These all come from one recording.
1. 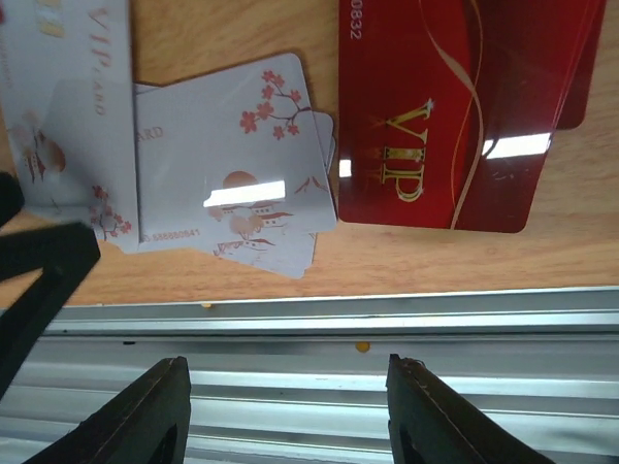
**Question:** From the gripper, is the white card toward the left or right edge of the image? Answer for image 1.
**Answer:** left

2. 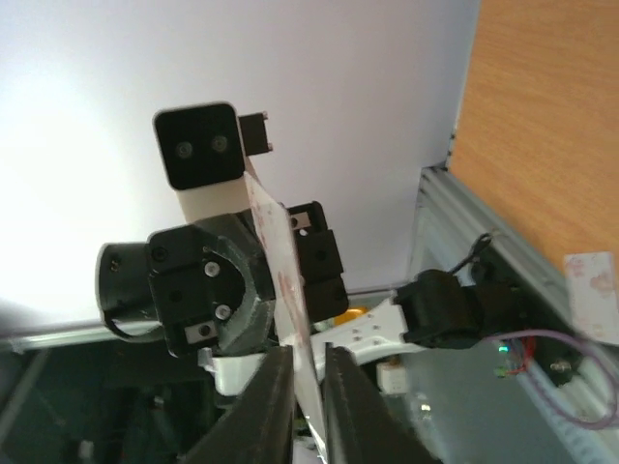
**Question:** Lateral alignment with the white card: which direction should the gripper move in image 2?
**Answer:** right

